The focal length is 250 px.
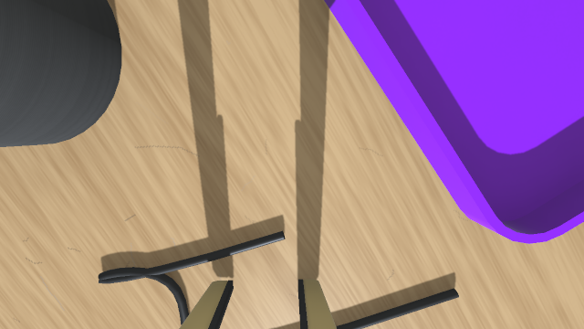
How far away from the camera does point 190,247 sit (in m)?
0.103

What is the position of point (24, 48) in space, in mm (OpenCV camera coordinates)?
(-66, -28, 61)

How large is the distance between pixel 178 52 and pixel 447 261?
0.135 metres

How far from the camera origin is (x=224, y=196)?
0.100 metres

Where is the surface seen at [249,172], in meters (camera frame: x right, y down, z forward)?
(-0.017, 0.003, 0.098)

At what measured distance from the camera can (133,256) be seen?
10.4cm

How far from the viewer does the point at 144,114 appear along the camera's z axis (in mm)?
96

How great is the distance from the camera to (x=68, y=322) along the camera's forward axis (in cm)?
10.9

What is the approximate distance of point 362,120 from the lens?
0.095 metres

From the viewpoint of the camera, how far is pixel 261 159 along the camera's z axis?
9.8cm

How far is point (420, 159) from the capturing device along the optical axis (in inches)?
3.80

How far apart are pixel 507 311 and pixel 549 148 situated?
0.069m

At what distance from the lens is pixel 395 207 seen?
99mm

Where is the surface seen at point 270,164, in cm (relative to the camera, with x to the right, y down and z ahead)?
(-0.8, 0.0, 9.8)
